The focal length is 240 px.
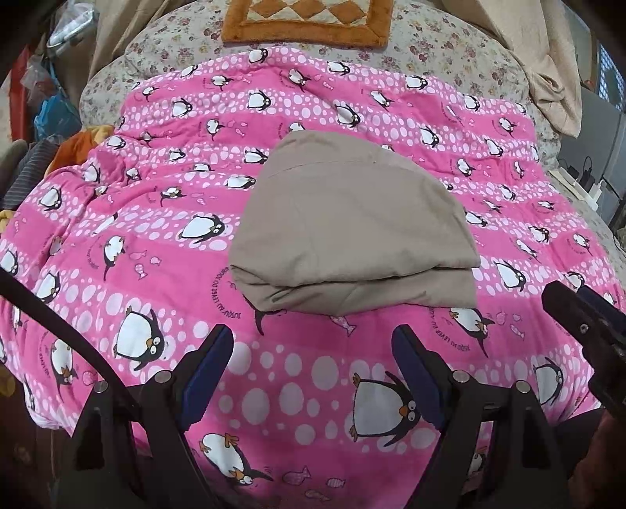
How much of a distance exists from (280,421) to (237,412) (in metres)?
0.029

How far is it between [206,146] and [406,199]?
16.19 inches

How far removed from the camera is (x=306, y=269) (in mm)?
157

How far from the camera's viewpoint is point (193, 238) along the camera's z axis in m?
0.230

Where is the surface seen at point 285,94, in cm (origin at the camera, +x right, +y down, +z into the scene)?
(-5.7, -34.8, 41.1)

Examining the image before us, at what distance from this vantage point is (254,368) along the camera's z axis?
151 mm

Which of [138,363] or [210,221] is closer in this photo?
[138,363]

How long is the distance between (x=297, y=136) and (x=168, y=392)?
343 millimetres

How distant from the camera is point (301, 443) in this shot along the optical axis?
4.76 inches

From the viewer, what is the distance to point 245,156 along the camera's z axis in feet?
1.405

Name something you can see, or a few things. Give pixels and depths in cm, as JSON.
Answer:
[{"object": "pink penguin-print quilt", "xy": [163, 204], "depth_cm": 27.6}, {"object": "beige garment", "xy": [348, 226], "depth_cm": 17.4}]

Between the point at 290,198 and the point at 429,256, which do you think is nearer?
the point at 429,256

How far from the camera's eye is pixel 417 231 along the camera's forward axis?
0.181 m

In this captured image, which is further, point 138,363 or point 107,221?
point 107,221

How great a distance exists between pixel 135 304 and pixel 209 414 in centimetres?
11.0

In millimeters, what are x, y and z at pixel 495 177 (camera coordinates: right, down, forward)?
(434, -201, 426)

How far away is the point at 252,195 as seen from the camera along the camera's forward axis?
22.8cm

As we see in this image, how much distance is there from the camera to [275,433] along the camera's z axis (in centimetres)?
12.4
